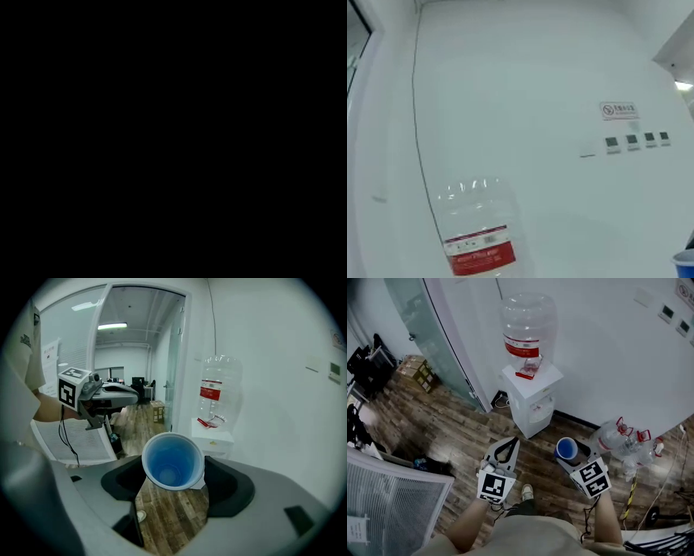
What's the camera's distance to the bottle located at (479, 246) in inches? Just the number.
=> 15
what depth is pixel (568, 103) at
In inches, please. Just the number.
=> 39
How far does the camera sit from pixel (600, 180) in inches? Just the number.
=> 31
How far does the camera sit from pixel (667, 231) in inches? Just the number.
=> 26
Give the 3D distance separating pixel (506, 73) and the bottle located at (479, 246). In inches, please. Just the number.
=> 37
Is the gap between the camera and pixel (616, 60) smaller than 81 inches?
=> yes
